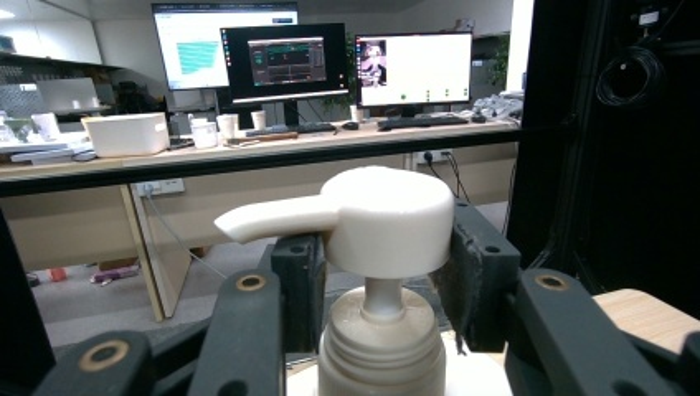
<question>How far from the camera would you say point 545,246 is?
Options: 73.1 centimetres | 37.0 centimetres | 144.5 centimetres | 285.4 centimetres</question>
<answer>144.5 centimetres</answer>
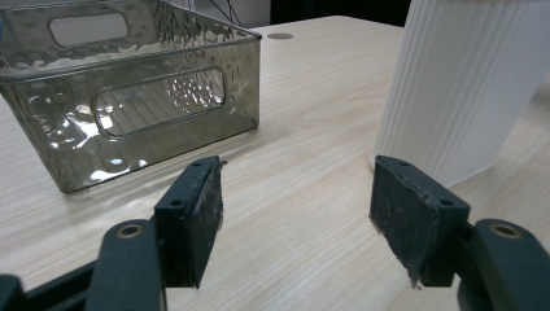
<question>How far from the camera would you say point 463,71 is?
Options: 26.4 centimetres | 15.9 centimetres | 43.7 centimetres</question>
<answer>15.9 centimetres</answer>
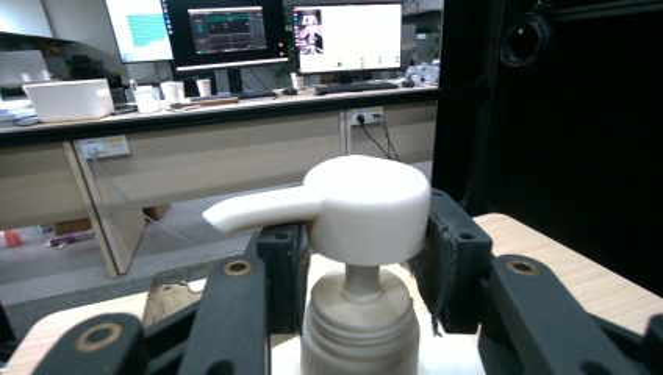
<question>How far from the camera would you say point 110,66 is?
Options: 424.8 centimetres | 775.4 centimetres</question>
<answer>424.8 centimetres</answer>
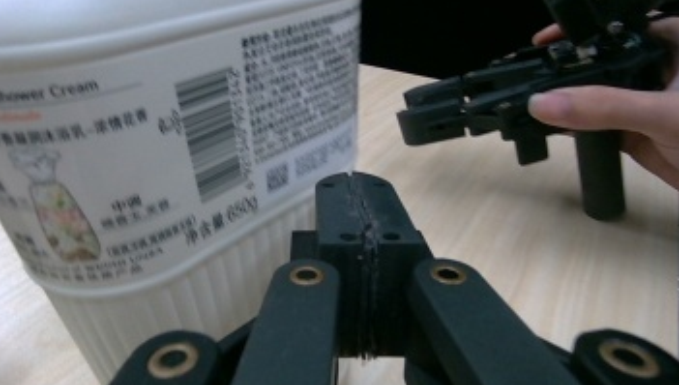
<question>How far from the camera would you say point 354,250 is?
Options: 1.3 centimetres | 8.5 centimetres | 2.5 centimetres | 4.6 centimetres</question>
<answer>8.5 centimetres</answer>
